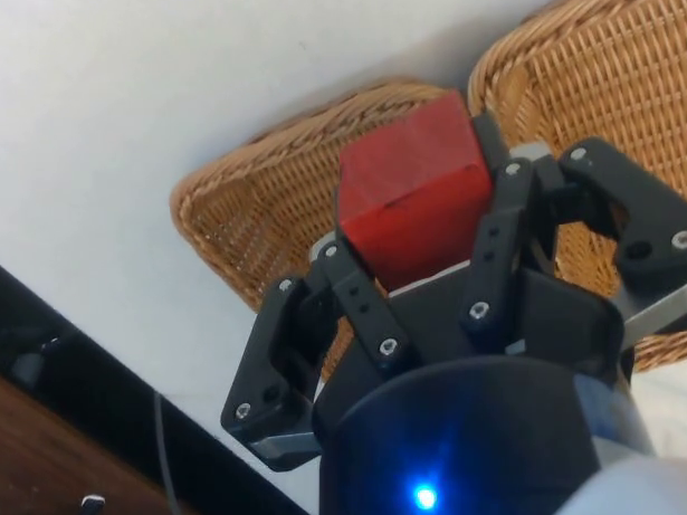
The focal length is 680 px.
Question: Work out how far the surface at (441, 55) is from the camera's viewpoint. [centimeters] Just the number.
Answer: 40.4

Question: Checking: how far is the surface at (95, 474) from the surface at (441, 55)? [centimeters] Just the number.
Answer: 76.1

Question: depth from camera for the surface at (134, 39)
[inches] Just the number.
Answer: 16.2

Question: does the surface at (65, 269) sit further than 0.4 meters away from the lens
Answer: yep

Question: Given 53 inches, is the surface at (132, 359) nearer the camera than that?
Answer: yep

